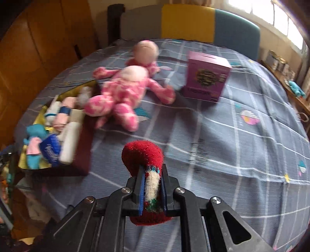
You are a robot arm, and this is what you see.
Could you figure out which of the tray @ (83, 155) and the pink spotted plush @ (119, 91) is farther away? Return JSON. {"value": "pink spotted plush"}
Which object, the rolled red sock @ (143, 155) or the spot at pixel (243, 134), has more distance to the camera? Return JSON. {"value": "spot at pixel (243, 134)"}
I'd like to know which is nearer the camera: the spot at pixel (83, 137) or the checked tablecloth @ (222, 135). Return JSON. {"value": "spot at pixel (83, 137)"}
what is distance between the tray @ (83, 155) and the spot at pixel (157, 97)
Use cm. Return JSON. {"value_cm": 22.9}
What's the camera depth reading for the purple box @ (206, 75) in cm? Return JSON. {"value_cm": 22.7}
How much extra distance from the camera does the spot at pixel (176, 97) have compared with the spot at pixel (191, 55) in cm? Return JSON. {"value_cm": 7.6}
